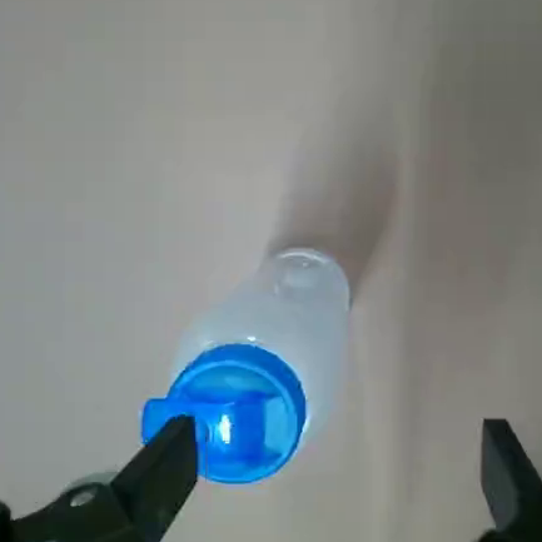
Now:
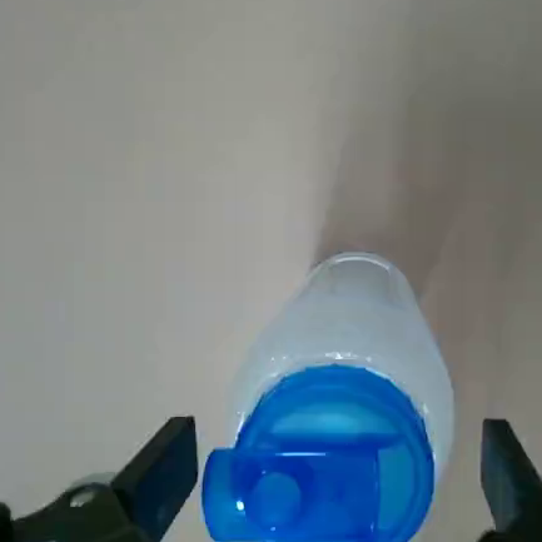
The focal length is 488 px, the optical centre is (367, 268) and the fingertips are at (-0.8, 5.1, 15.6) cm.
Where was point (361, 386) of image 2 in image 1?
[255, 358]
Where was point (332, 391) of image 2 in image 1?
[236, 361]
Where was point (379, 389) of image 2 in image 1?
[268, 361]
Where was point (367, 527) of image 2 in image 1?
[255, 451]
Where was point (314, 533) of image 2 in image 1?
[221, 455]
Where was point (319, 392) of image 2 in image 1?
[228, 361]
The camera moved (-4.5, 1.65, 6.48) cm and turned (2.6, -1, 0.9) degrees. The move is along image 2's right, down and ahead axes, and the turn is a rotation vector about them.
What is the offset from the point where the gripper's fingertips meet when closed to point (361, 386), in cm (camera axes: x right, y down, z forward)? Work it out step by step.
In image 1: (255, 358)
Lens distortion: small
Without the rotation = (255, 358) rotated by (-2.6, 1, -0.9) degrees = (265, 382)
Parallax in x = 265 - 361 = -96 px
Pixels from centre = 265 - 367 = -102 px
Depth = (focal length · move right - pixels from centre · move ahead) / parallax = (488 · (-4.5) - (-102) · 6.48) / (-96) = (-2196 - (-660.96)) / (-96) = -1535.04 / (-96) = 16.0 cm
Right of the camera = (x - centre x) · depth / focal length = (361 - 367) · 16.0 / 488 = -0.2 cm
Down from the camera = (y - centre y) · depth / focal length = (386 - 268) · 16.0 / 488 = 3.9 cm
Offset = (right, down, depth) - fingertips = (-0.2, 3.9, 16.0) - (-0.8, 5.1, 15.6) = (0.6, -1.2, 0.4) cm
Would closing now pinch that exact spot? maybe
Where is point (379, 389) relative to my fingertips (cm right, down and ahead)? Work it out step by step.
In image 1: (268, 361)
Lens distortion: small
Without the rotation = (268, 361) rotated by (-2.6, 1, -0.9) degrees = (278, 385)
Parallax in x = 278 - 379 = -101 px
Pixels from centre = 278 - 367 = -89 px
Depth = (focal length · move right - pixels from centre · move ahead) / parallax = (488 · (-4.5) - (-89) · 6.48) / (-101) = (-2196 - (-576.72)) / (-101) = -1619.28 / (-101) = 16.0 cm
Right of the camera = (x - centre x) · depth / focal length = (379 - 367) · 16.0 / 488 = 0.4 cm
Down from the camera = (y - centre y) · depth / focal length = (389 - 268) · 16.0 / 488 = 4.0 cm
Offset = (right, down, depth) - fingertips = (0.4, 4.0, 16.0) - (-0.8, 5.1, 15.6) = (1.2, -1.1, 0.4) cm
Would closing now pinch that exact spot? maybe
